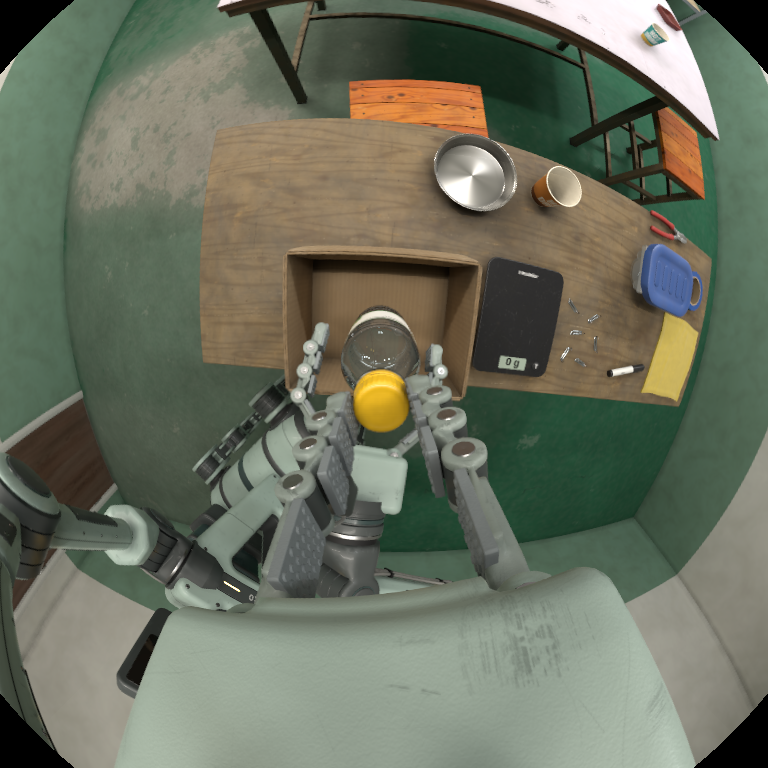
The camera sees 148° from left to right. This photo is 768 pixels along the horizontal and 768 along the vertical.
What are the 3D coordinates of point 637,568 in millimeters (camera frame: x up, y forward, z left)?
(-1476, 1422, -2027)

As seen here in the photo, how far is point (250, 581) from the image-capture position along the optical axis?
1.442ft

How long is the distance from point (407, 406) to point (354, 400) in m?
0.028

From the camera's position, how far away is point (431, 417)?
4.48 inches

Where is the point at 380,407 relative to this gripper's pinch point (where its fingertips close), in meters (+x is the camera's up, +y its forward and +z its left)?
(0.005, 0.009, 0.001)

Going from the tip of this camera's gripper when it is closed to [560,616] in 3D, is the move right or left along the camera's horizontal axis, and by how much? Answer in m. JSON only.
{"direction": "right", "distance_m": 0.025}

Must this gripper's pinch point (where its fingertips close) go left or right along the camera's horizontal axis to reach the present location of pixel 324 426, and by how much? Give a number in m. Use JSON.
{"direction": "left", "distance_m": 0.026}

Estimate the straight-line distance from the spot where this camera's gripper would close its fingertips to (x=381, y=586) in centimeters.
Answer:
21.3

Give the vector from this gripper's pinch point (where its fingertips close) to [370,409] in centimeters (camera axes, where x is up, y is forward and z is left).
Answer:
(0.4, 1.0, 0.6)

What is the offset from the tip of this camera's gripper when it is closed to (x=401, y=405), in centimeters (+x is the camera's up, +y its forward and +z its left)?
(0.6, 0.9, -1.0)

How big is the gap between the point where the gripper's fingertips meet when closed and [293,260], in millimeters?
308

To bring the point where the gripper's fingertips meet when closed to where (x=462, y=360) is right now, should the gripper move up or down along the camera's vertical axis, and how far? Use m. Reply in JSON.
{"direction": "up", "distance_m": 0.051}

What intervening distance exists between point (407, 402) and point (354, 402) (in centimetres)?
2.8

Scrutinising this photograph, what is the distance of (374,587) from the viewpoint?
8.80 inches

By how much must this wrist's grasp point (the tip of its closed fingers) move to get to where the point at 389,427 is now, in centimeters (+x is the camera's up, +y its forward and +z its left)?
(-0.7, 1.4, -0.4)

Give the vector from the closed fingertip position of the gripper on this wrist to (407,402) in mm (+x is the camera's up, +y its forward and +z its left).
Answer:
(7, 9, -14)

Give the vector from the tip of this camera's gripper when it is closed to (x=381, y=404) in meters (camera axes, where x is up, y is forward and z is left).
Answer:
(0.006, 0.009, 0.000)

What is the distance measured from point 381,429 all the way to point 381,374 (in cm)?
3.0

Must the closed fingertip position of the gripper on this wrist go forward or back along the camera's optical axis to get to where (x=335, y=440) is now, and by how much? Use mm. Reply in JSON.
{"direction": "back", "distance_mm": 28}

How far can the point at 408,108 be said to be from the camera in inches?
21.48
